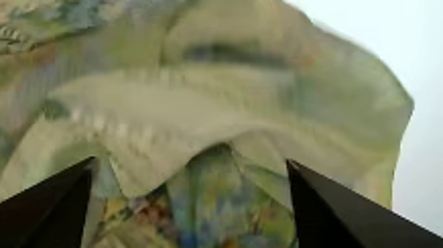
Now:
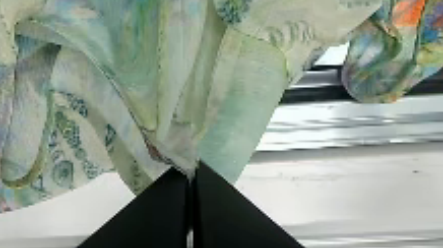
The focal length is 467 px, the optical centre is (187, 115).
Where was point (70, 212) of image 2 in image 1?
out of view
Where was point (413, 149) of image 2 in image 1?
out of view
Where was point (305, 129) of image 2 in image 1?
out of view
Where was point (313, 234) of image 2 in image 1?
out of view
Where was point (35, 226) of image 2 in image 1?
out of view
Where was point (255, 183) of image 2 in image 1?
out of view
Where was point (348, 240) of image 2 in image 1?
out of view
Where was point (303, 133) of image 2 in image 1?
out of view
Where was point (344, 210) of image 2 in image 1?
out of view
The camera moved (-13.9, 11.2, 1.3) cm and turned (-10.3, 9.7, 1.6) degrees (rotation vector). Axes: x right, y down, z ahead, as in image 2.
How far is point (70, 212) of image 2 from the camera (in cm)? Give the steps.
Match in image 1: out of view, so can't triangulate
Estimated depth ≈ 38.6 cm
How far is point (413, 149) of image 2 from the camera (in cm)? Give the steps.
Match in image 1: out of view, so can't triangulate
Estimated depth ≈ 35.4 cm
